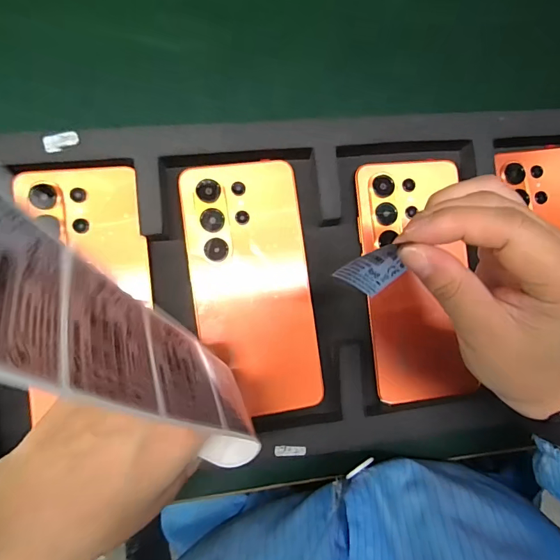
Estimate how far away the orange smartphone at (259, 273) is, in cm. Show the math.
Edge pixels: (233, 163), (267, 416)
Physical size across the view ≈ 17.3 cm
Apparent size = √((267 - 233)² + (416 - 163)²) = 255 px
Focal length ≈ 400 px
Depth = focal length × physical size / apparent size = 400 × 17.3 / 255 = 27.1 cm
